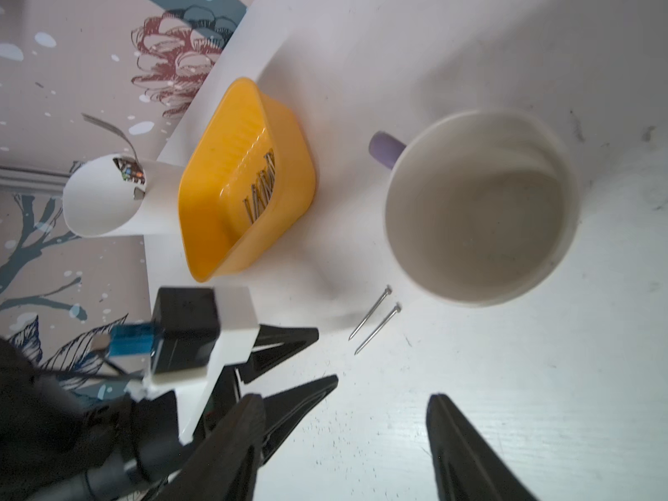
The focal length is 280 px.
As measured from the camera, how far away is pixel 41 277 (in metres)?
0.664

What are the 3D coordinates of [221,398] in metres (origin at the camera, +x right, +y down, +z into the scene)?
(-0.072, 0.089, 0.184)

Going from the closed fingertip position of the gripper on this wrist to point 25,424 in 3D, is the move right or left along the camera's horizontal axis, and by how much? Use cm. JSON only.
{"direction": "left", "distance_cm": 14.5}

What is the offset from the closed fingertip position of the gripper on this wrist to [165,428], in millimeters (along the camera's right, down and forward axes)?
(-105, 51, 78)

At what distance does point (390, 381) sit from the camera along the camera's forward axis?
26.7 centimetres

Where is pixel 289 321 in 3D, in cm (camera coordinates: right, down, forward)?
(-5.6, 8.5, 36.6)

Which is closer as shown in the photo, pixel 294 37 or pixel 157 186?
pixel 294 37

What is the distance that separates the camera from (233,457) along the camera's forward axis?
0.239ft

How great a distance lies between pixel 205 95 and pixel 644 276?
61.7 centimetres

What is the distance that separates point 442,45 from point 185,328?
0.268 m

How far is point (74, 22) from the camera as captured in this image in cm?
42.5

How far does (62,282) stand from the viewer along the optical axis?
27.02 inches

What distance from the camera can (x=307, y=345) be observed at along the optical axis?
249mm

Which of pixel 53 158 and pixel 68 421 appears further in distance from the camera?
pixel 53 158

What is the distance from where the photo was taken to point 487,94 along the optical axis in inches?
8.16

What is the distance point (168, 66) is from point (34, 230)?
0.505 m

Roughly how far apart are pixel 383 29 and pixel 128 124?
1.971ft

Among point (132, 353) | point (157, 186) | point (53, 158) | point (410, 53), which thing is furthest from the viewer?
point (53, 158)

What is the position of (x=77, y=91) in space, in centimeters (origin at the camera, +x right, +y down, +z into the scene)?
(-46.5, -27.0, 52.5)

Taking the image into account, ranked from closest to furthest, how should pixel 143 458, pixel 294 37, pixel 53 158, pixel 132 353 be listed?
pixel 132 353
pixel 143 458
pixel 294 37
pixel 53 158

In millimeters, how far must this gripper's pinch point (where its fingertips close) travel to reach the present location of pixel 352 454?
253

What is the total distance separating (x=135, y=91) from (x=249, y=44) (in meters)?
0.280

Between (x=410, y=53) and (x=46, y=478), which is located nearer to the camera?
(x=46, y=478)

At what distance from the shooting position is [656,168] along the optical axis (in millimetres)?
150

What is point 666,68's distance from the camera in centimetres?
14.7

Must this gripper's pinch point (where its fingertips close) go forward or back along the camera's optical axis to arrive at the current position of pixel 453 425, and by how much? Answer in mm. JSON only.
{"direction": "back", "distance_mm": 19}

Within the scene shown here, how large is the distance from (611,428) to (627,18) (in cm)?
22.7
